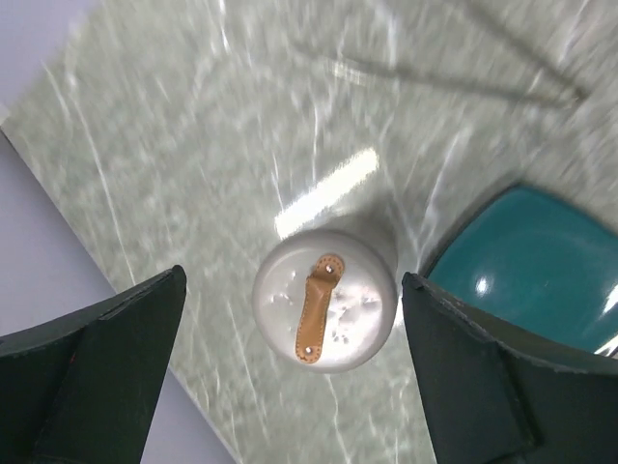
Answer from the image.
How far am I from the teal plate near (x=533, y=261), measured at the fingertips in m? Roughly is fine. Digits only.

0.32

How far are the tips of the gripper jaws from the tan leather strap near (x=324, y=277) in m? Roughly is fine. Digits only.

0.11

